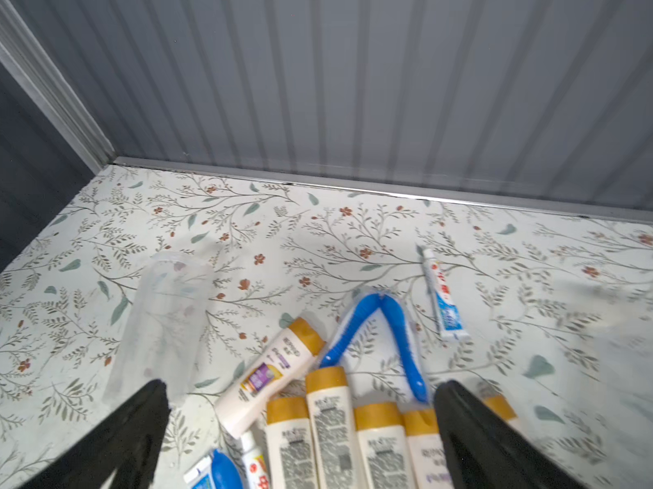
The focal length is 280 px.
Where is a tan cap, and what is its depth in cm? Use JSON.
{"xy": [382, 414], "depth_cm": 25.1}
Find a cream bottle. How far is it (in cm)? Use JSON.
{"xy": [341, 469], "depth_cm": 23.2}
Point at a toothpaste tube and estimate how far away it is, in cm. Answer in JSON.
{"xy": [447, 317], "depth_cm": 31.0}
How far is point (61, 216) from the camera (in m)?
0.49
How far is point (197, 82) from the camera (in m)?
0.43
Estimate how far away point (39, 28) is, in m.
0.43
